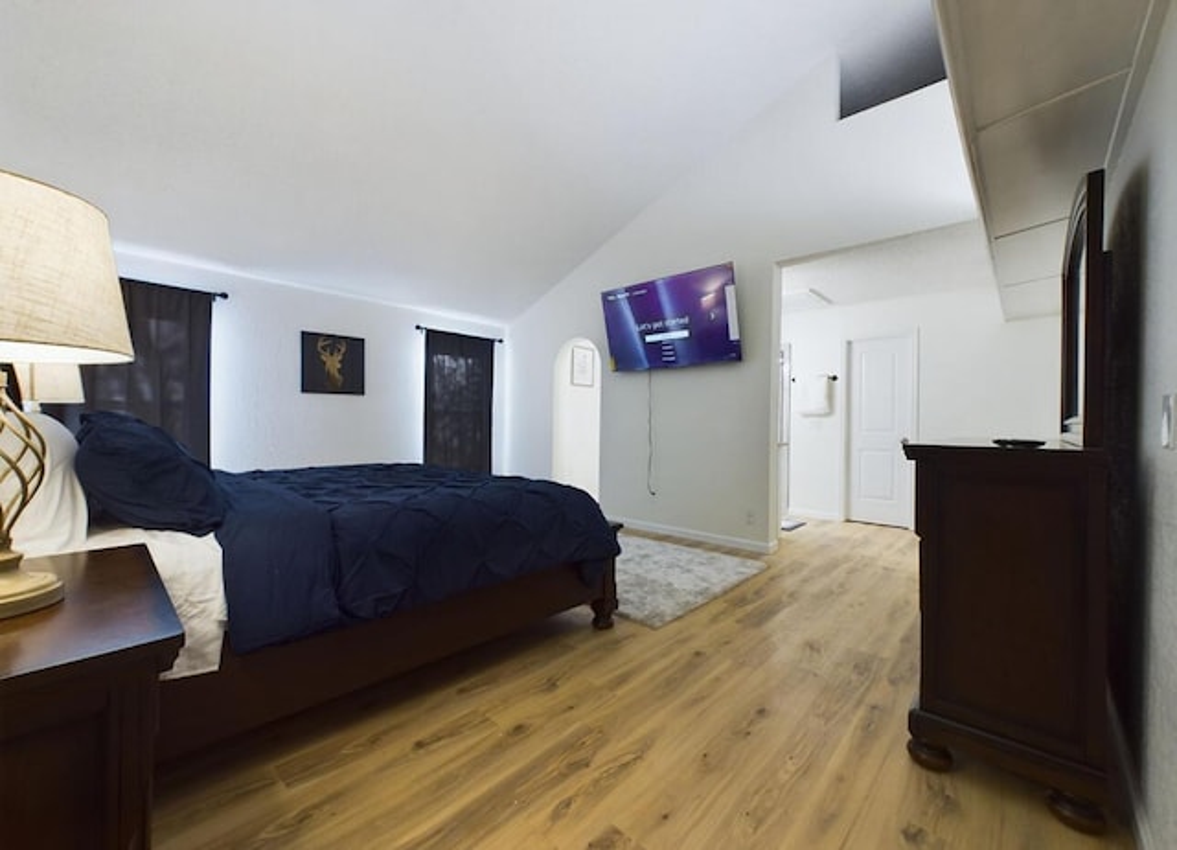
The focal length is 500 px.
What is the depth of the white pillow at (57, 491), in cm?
132.6
